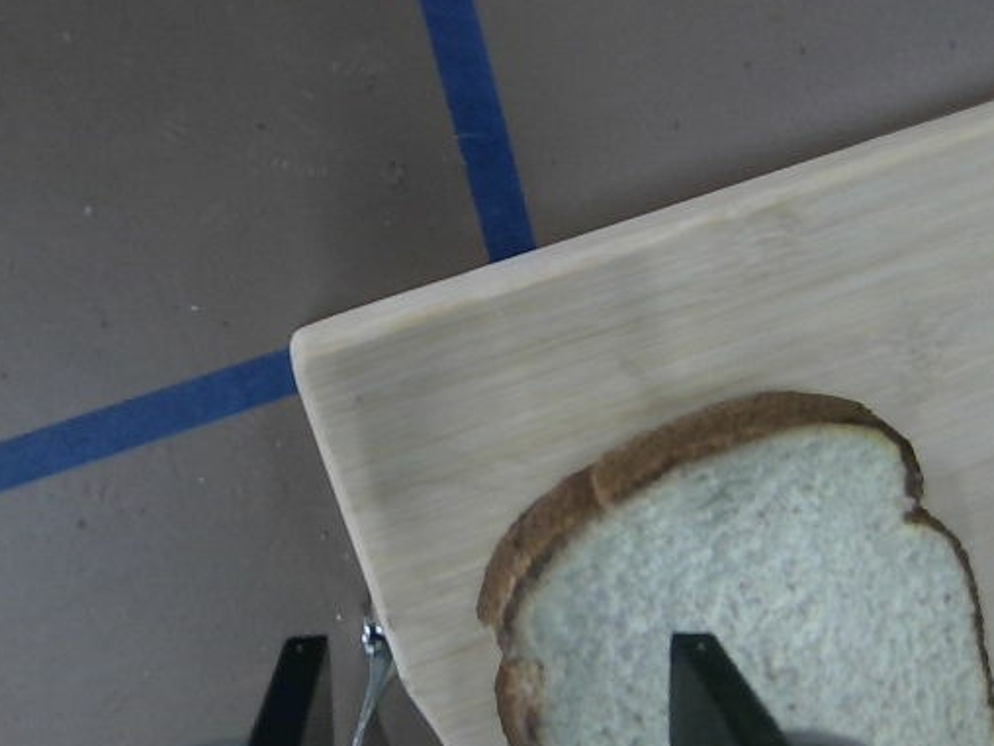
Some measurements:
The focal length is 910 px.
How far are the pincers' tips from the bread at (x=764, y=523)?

Something like 6.3 centimeters.

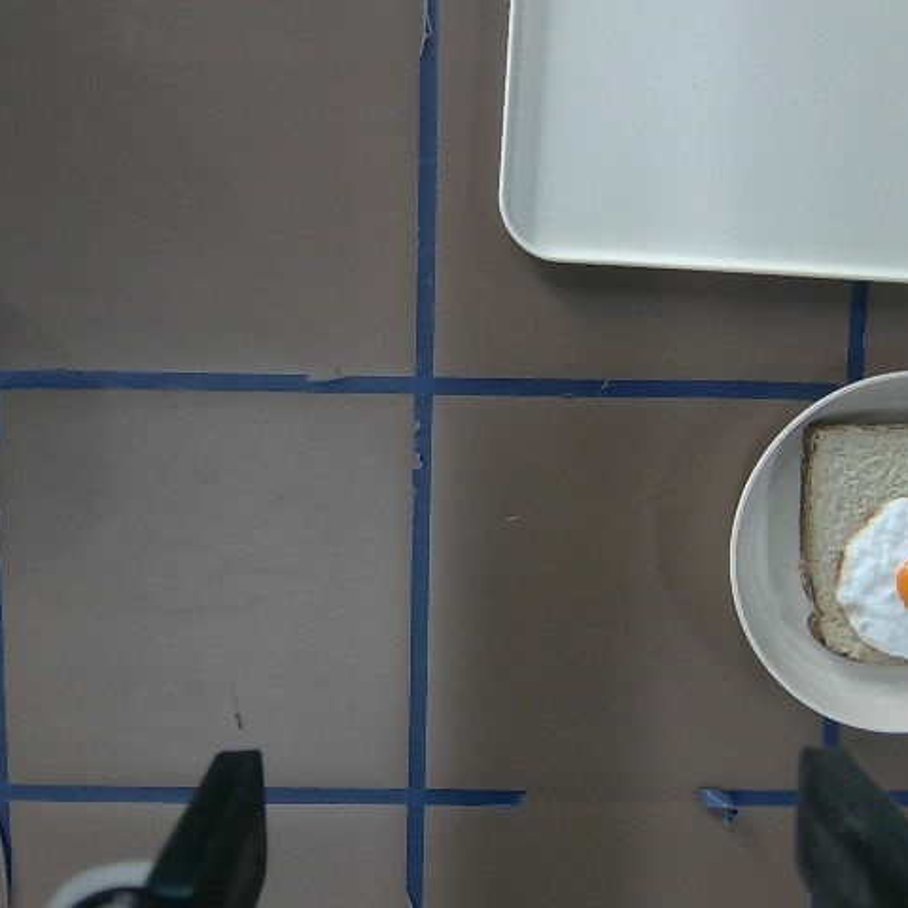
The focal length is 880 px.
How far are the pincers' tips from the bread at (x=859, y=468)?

Something like 37.6 centimeters.

